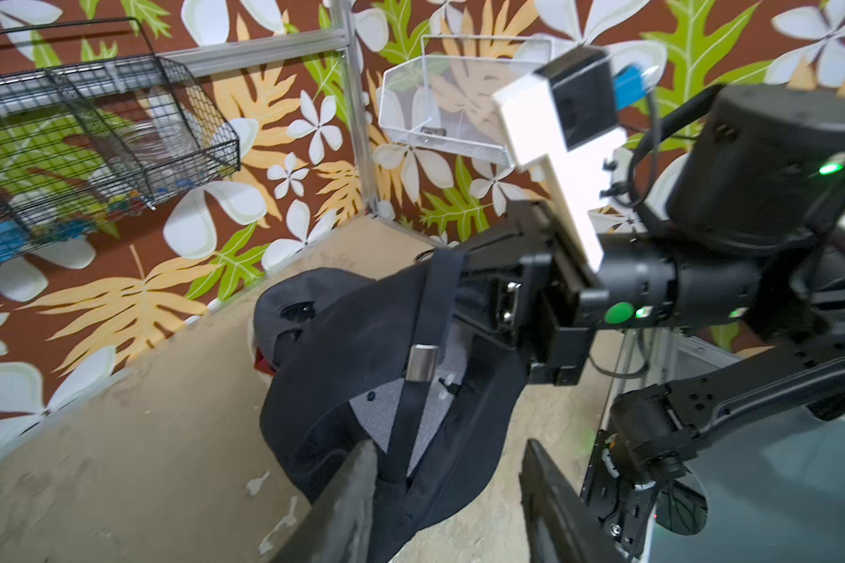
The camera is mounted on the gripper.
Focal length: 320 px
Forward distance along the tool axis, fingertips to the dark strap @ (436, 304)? about 8.6 cm
